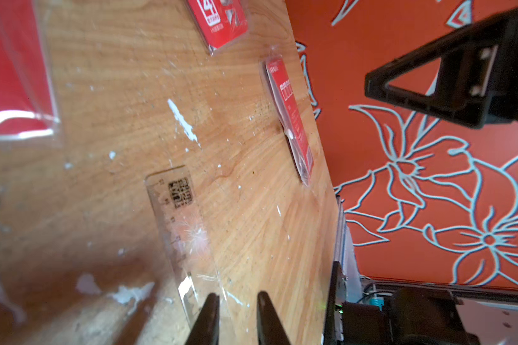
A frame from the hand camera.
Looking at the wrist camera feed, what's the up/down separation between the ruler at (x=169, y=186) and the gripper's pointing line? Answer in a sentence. In the tool frame, the up-or-down offset from the tool line to the ruler is 0.034 m up.
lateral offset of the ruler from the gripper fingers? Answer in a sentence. For the fingers to line up with the ruler, the hand should shift 0.037 m to the left.
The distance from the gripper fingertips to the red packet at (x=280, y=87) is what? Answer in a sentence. Right now, the red packet at (x=280, y=87) is 0.240 m from the gripper tips.
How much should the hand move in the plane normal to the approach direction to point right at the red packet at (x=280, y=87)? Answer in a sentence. The alignment correction needed for the red packet at (x=280, y=87) in the tool frame is 0.055 m to the right and 0.068 m up.
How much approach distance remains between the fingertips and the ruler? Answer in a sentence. The approach depth from the fingertips to the ruler is about 0.040 m.
